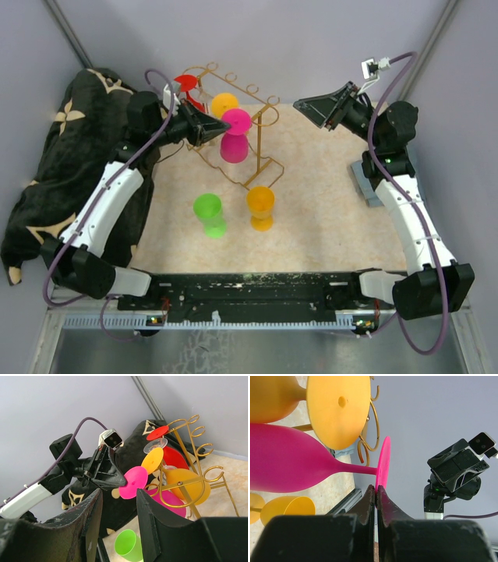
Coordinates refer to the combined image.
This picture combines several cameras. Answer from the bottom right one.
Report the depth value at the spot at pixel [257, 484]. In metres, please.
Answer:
Looks like 0.130 m.
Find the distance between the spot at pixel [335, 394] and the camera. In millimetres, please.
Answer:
I'd estimate 116 mm.
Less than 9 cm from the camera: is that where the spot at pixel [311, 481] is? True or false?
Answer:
false
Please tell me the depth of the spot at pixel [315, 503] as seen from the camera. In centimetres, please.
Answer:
57.4 cm from the camera.
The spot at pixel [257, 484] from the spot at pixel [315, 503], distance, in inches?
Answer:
The distance is about 18.8 in.
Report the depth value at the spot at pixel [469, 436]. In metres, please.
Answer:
That's 0.672 m.
